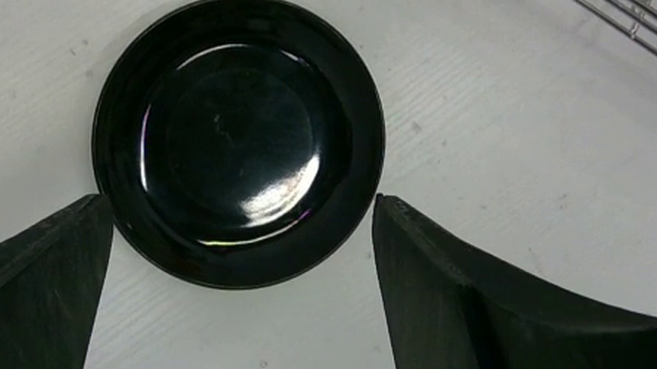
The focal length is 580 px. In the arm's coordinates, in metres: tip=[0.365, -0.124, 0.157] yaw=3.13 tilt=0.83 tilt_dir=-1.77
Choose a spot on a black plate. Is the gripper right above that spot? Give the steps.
Black plate: pixel (237, 133)
Spot straight below the gripper: (194, 155)
Error right in the picture ≈ 0.023 m
Error up in the picture ≈ 0.011 m
Picture right, in the arm's axes = (cos(yaw), sin(yaw)) = (cos(3.13), sin(3.13)) = (-1.000, 0.012)
Picture up, in the arm's axes = (-sin(yaw), cos(yaw)) = (-0.012, -1.000)
Move = error right * picture right + error up * picture up = 0.023 * (-1.000, 0.012) + 0.011 * (-0.012, -1.000) = (-0.023, -0.011) m
Goal = tip + move = (0.365, -0.124) + (-0.023, -0.011) = (0.342, -0.135) m
Length of the move = sqrt((-0.023)^2 + (-0.011)^2) = 0.025 m
Lined up (within 0.02 m)? 0.025 >= 0.02, so no
